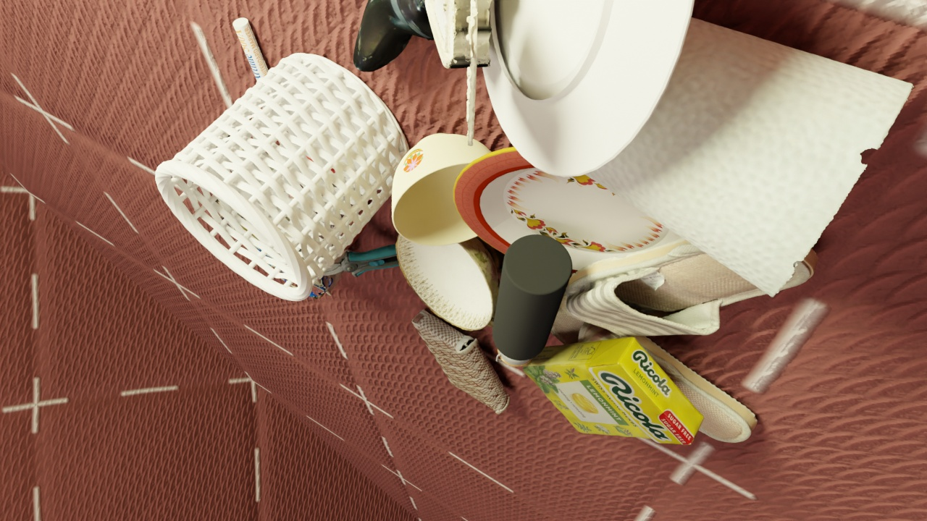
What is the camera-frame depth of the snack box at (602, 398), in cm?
72.2
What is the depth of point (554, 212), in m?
0.567
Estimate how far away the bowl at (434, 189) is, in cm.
63.4
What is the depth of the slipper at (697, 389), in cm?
74.7
